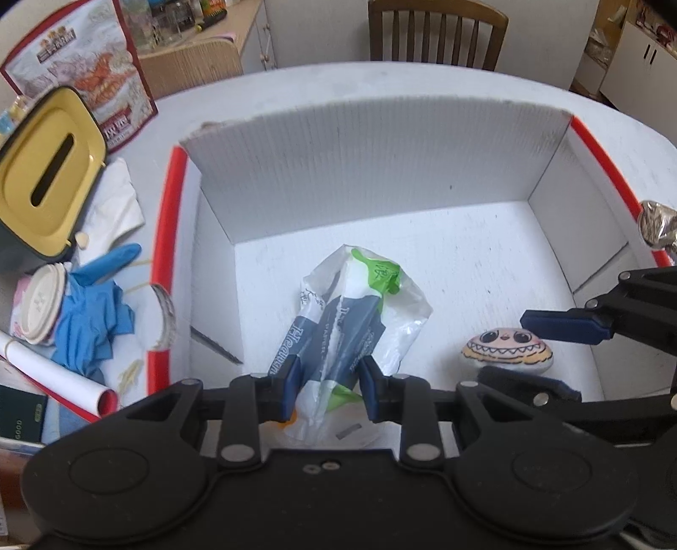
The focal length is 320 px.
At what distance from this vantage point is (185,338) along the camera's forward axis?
122mm

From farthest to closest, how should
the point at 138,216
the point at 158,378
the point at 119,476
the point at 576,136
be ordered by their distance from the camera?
1. the point at 138,216
2. the point at 576,136
3. the point at 158,378
4. the point at 119,476

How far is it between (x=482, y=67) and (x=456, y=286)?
1.032 metres

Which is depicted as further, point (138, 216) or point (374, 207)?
point (138, 216)

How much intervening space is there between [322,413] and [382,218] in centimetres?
16.5

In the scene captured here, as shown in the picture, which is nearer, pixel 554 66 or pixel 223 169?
pixel 223 169

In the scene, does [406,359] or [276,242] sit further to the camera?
[276,242]

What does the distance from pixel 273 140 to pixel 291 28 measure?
3.142ft

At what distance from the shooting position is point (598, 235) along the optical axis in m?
0.167

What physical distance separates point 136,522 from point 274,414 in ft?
0.229

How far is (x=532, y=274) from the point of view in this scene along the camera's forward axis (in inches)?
8.71

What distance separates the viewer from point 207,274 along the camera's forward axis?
17.1cm

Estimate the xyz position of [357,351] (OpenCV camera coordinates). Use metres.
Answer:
(0.012, 0.029, 0.147)

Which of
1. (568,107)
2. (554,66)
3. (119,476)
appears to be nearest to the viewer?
(119,476)

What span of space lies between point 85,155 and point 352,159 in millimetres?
320

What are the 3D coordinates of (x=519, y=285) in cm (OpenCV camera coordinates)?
(14.8, -0.3, 21.8)

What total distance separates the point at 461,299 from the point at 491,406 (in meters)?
0.145

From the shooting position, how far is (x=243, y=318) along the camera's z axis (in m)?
0.219

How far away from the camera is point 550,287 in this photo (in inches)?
8.48

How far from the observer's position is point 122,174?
0.971 ft

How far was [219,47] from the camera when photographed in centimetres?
33.9

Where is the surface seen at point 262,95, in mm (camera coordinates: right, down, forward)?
(-90, -251, 346)

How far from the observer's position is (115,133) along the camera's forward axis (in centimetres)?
30.8
